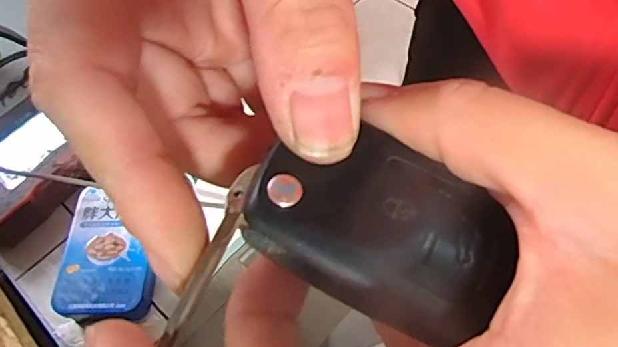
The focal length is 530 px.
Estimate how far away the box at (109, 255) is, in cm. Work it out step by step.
Edge pixels: (87, 187), (87, 324)
Actual span ≈ 10.0 cm
Apparent span = 324 - 187 = 137 px
Depth = focal length · actual span / apparent span = 530 · 10.0 / 137 = 38.7 cm
